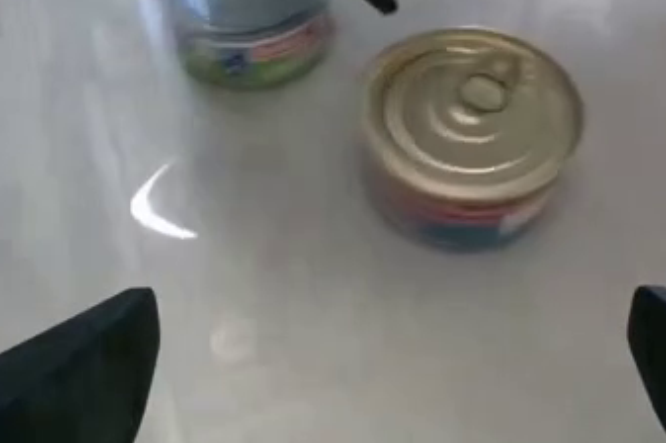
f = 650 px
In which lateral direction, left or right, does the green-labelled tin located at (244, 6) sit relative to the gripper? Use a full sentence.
Relative to the gripper, the green-labelled tin located at (244, 6) is on the left.
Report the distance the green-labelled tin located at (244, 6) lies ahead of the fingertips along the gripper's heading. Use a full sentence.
The approach-axis offset between the TCP and the green-labelled tin located at (244, 6) is 21.9 centimeters.
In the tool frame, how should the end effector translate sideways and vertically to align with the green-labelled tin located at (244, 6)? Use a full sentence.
In the gripper frame, pointing the fingers straight at the green-labelled tin located at (244, 6) calls for a shift of 5.9 centimeters left and 4.0 centimeters up.
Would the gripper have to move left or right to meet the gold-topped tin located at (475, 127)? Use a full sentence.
To line up with the gold-topped tin located at (475, 127), the gripper must shift right.
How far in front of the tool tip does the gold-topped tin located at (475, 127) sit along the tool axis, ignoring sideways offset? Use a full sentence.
To be level with the gold-topped tin located at (475, 127), the gripper must still advance 14.4 centimeters.
